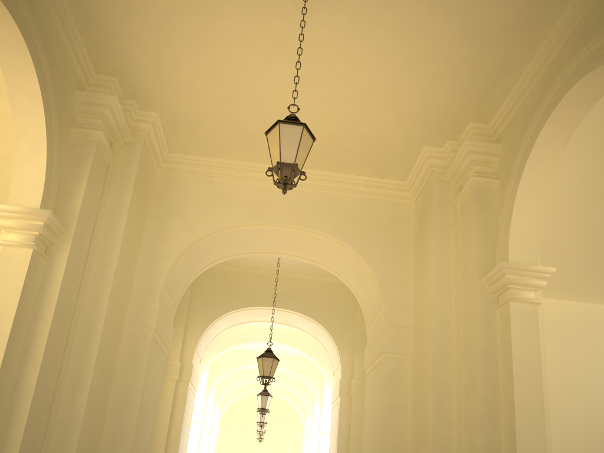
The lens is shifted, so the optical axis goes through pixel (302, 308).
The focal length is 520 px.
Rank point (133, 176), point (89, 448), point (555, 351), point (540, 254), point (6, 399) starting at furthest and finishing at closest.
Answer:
point (555, 351) → point (540, 254) → point (133, 176) → point (89, 448) → point (6, 399)

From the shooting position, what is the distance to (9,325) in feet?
18.6

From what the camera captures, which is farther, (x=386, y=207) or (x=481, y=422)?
(x=386, y=207)

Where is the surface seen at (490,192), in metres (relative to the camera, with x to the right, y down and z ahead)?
(2.60, -1.61, 7.13)

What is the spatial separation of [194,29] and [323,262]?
4.62m

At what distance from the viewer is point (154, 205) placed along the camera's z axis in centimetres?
860

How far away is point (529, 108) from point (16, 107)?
6.10 m

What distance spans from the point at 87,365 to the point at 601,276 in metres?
11.3

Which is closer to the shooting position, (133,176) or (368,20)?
(368,20)

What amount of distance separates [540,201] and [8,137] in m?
8.50

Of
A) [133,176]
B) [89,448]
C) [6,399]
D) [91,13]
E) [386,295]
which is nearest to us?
[6,399]

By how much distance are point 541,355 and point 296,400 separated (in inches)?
914

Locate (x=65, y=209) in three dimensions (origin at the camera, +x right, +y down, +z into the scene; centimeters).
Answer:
(-299, -126, 653)

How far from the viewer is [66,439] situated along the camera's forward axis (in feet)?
21.0

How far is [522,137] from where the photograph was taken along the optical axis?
6527 mm

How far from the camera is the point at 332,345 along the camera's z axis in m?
13.2

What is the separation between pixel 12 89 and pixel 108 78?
5.38ft

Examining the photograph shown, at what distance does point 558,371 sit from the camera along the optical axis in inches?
514

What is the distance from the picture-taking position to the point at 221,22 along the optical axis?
6128 mm

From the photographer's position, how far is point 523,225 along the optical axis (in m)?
6.38

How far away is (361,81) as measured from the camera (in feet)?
22.4

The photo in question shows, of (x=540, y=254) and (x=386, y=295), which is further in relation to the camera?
(x=540, y=254)

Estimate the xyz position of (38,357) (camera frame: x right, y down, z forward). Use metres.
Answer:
(-3.02, 0.56, 5.92)
